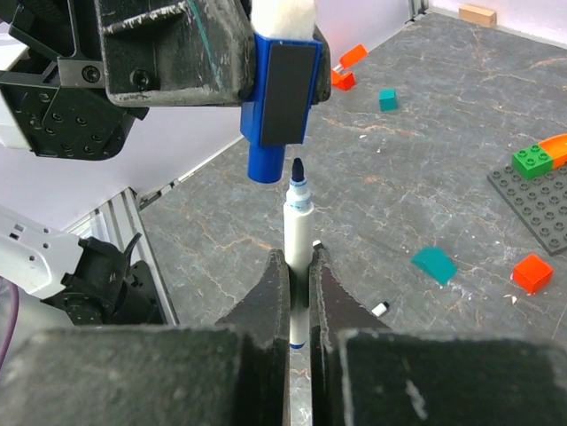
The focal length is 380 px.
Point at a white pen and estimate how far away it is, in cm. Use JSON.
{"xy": [299, 206], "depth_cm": 11.1}
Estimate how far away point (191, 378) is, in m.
0.03
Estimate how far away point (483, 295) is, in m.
0.40
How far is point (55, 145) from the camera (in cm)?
24.6
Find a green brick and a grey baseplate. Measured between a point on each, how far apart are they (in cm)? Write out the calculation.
Green brick: at (531, 159), depth: about 44.8 cm
Grey baseplate: at (549, 200), depth: about 43.2 cm
Offset in the image plane: about 5.0 cm
Depth offset = 44.8 - 43.2 = 1.6 cm
Distance = sqrt(offset in the image plane^2 + depth offset^2) = sqrt(5.0^2 + 1.6^2) = 5.2 cm
